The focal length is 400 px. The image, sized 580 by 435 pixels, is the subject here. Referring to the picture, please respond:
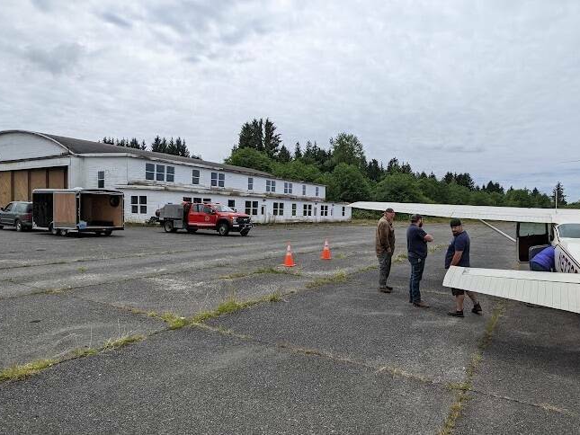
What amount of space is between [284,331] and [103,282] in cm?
513

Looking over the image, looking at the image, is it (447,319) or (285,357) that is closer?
(285,357)

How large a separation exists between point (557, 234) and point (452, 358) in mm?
5455

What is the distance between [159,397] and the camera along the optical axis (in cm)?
374

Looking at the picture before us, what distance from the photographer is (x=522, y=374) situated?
4.21 m

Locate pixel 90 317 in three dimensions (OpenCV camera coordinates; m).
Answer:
(-2.96, 1.50, 6.26)

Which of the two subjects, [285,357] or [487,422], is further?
[285,357]

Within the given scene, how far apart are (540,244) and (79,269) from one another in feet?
41.2

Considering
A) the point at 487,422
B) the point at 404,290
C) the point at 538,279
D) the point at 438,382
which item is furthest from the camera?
the point at 404,290

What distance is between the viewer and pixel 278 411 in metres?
3.47

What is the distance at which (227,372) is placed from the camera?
4297mm

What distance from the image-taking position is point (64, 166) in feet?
109

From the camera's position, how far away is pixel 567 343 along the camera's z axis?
17.2 feet

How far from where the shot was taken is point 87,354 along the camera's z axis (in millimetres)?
4771

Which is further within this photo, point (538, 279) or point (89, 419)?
point (538, 279)

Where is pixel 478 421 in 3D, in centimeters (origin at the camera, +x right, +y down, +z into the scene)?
(161, 173, 325)

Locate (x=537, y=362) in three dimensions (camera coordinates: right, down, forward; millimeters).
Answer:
(2993, 1758, 4562)

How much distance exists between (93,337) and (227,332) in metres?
1.66

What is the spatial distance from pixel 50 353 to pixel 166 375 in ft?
5.19

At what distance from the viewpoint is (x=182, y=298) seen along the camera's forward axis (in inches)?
298

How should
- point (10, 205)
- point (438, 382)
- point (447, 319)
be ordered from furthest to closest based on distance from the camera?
point (10, 205), point (447, 319), point (438, 382)

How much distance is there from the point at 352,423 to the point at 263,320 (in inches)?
122

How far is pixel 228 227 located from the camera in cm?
2368
